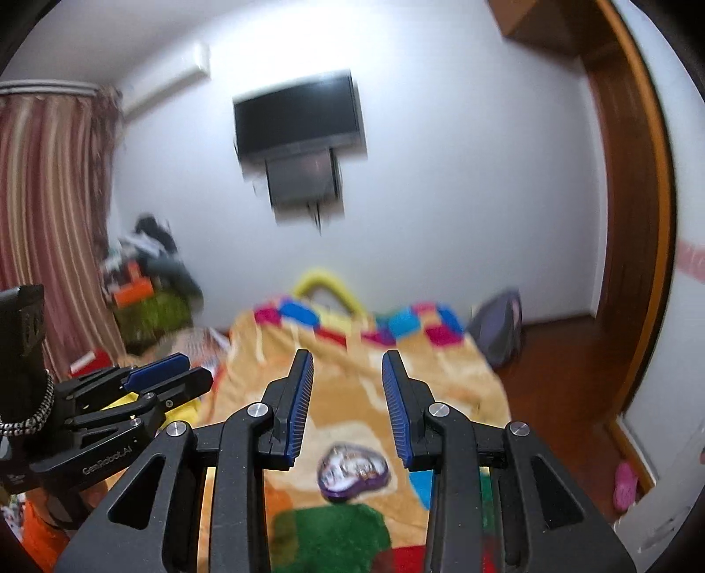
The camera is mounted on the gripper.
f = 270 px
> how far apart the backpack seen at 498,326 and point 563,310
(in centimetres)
approximately 80 centimetres
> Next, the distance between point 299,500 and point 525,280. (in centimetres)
approximately 177 centimetres
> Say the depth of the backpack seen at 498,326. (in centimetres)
approximately 132 centimetres
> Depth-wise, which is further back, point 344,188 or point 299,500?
point 344,188
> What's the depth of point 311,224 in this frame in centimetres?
approximately 157 centimetres
